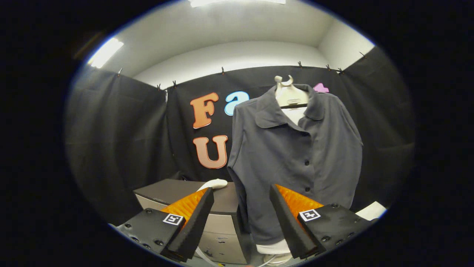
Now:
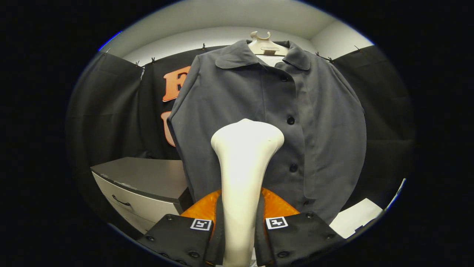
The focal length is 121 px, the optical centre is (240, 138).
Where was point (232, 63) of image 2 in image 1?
[268, 122]
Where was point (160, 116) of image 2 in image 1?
[193, 141]
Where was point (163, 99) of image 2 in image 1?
[194, 126]
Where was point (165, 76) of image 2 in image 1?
[191, 103]
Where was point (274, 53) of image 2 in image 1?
[296, 104]
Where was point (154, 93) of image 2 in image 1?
[183, 118]
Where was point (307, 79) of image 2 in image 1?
[320, 128]
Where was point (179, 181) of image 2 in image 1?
[230, 200]
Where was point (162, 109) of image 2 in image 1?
[194, 135]
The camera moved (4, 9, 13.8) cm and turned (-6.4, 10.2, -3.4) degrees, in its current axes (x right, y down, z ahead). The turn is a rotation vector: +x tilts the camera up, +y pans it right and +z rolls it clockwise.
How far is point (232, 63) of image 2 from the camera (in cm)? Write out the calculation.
In image 1: (268, 122)
Lens distortion: too large to triangulate
Depth ≈ 20.4 cm
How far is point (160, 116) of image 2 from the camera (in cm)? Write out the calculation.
In image 1: (193, 141)
Lens distortion: too large to triangulate
Depth ≈ 85.2 cm
